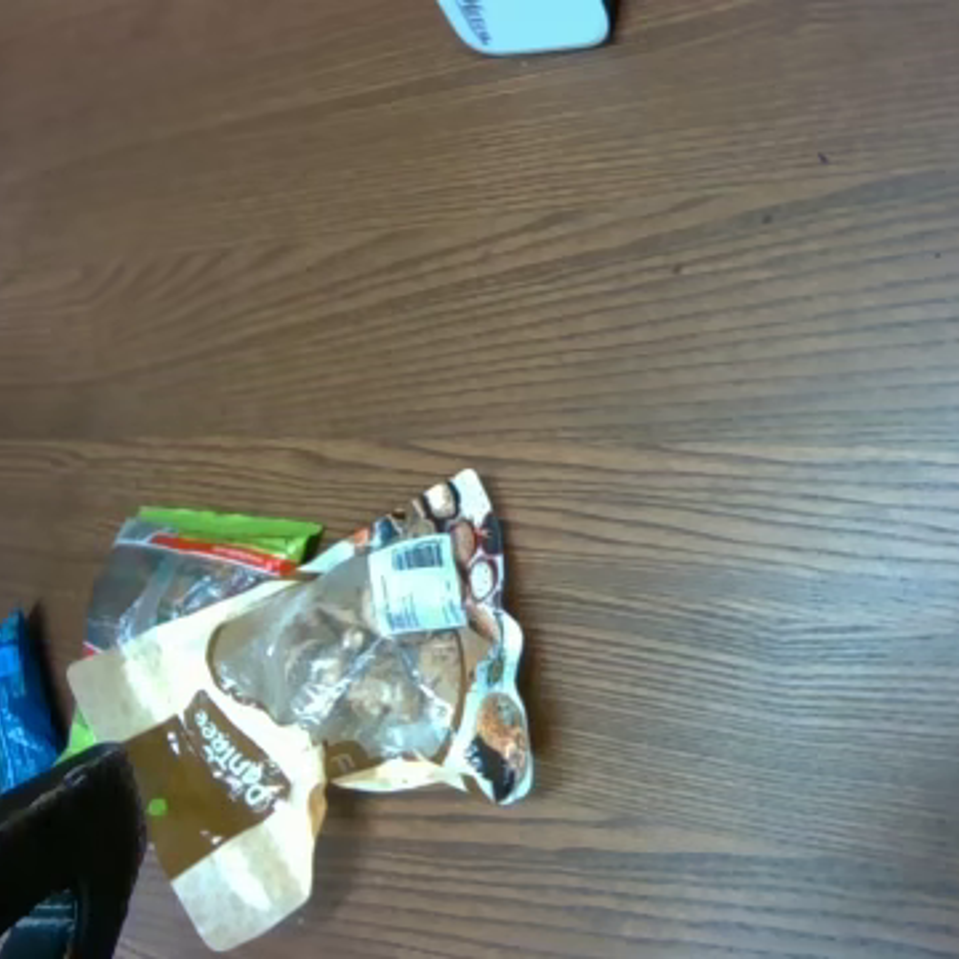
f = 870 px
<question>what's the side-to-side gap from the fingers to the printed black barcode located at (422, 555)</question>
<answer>From here, 2.5in to the left.</answer>
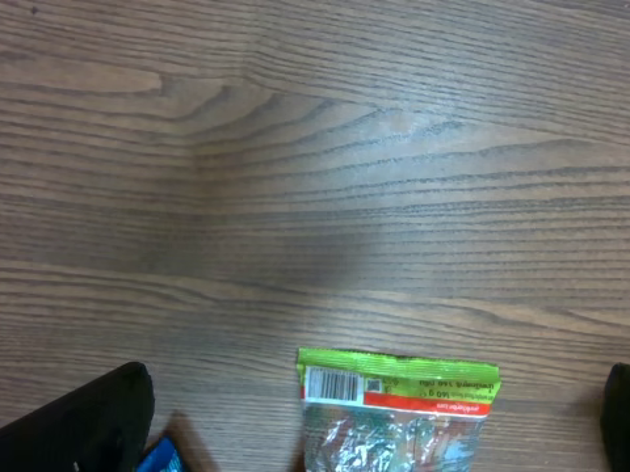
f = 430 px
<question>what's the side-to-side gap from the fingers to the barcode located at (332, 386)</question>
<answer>From here, 0.9in to the left.</answer>
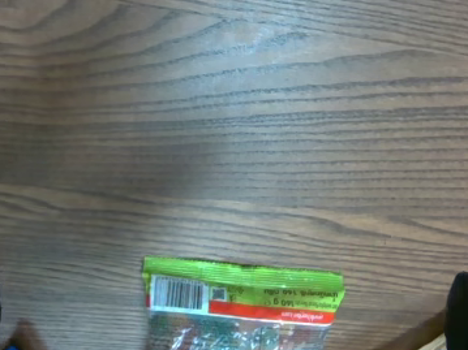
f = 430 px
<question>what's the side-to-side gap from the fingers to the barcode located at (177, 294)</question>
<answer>From here, 0.9in to the left.</answer>
